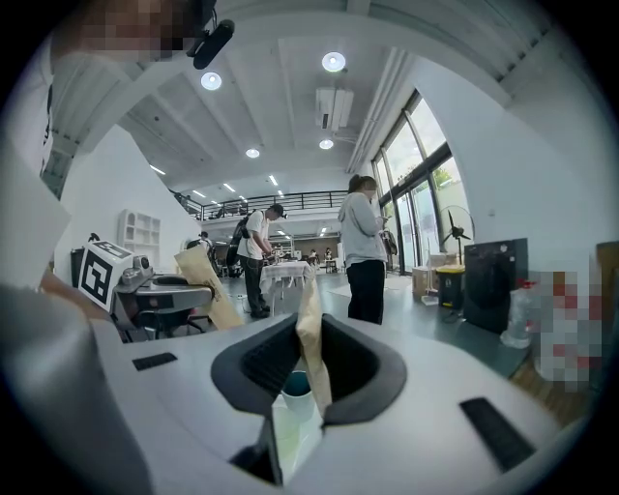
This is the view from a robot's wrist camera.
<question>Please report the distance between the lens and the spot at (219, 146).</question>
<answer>4.69m.</answer>
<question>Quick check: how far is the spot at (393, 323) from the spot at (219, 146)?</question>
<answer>7.53m.</answer>
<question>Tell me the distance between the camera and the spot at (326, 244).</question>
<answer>6.68m.</answer>
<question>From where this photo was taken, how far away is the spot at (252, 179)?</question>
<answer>5.95m.</answer>
